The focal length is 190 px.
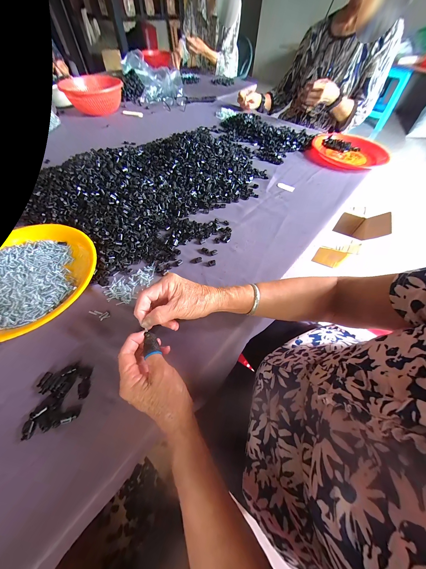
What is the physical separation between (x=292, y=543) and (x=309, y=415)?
0.158m

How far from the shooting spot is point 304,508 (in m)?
0.219

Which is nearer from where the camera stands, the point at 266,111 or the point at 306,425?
the point at 306,425

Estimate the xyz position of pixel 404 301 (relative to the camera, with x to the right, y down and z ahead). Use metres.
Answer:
(0.225, 0.020, 0.223)

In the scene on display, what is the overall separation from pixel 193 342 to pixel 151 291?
0.109 metres

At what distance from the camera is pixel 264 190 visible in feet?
1.854

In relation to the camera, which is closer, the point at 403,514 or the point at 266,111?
the point at 403,514

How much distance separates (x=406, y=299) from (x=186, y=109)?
117.4cm

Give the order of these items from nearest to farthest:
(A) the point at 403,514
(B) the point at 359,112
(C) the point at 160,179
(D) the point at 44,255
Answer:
1. (A) the point at 403,514
2. (D) the point at 44,255
3. (C) the point at 160,179
4. (B) the point at 359,112

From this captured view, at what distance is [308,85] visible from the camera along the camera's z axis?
2.334ft

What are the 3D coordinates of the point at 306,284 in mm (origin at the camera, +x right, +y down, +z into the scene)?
(157, 1, 318)

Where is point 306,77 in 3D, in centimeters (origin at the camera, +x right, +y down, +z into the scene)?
(45.6, -100.9, 92.5)

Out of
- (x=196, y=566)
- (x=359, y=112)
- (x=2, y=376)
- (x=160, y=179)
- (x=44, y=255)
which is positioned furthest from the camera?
(x=359, y=112)

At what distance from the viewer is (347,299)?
0.298m

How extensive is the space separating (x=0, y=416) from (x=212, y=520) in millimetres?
302

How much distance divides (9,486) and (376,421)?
0.408 meters

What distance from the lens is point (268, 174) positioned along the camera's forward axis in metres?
0.607

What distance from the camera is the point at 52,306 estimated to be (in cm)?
31.4

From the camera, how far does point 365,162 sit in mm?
713

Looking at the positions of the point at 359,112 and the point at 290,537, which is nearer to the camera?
the point at 290,537

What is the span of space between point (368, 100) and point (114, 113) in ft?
3.779

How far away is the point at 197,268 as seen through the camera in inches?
15.77

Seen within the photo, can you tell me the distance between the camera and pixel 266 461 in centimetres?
27.3
